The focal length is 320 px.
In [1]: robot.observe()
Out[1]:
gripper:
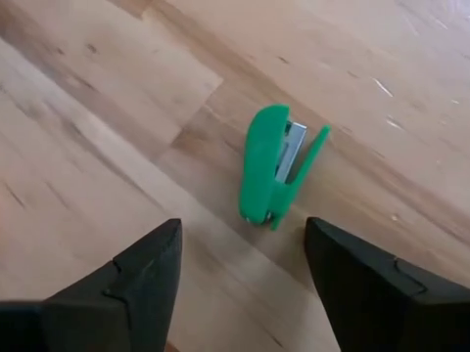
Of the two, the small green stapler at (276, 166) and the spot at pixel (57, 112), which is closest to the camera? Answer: The small green stapler at (276, 166)
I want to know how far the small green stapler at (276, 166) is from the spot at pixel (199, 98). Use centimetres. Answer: Approx. 4.4 cm
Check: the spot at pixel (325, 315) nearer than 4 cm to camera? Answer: No
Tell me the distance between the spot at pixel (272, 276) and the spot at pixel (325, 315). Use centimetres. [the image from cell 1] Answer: Approx. 2.1 cm
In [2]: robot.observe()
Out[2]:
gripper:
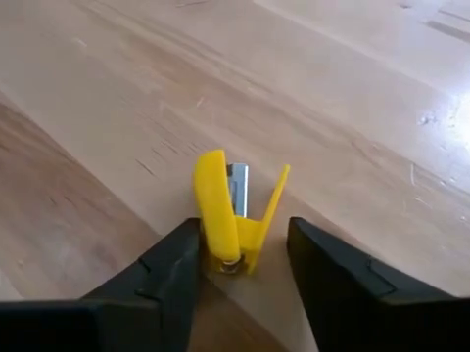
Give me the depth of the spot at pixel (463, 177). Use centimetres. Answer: Approx. 11.3 cm
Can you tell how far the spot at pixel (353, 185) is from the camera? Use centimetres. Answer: Approx. 10.9 cm
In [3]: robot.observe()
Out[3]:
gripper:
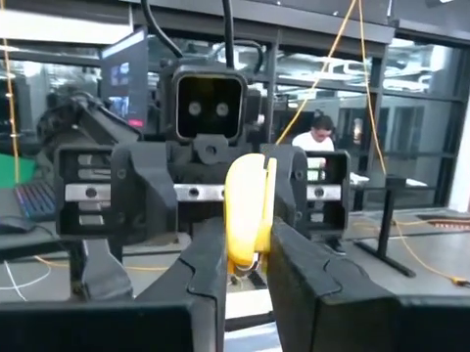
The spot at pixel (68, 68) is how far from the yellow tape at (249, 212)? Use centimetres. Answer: Approx. 373.5 cm
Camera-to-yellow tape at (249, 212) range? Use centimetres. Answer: Approx. 10.1 cm
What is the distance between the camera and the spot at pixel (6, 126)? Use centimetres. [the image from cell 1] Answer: Approx. 12.5 cm
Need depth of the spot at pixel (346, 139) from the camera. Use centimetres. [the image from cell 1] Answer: Approx. 11.4 cm
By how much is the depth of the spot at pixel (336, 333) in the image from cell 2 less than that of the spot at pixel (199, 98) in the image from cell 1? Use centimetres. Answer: 5.0 cm
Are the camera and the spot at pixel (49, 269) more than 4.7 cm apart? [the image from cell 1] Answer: Yes
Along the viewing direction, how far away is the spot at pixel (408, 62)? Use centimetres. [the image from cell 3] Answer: Approx. 438.0 cm
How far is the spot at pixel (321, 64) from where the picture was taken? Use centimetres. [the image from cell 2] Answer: Approx. 13.6 cm
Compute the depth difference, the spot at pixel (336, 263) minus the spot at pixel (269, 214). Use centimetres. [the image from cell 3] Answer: Approx. -2.9 cm
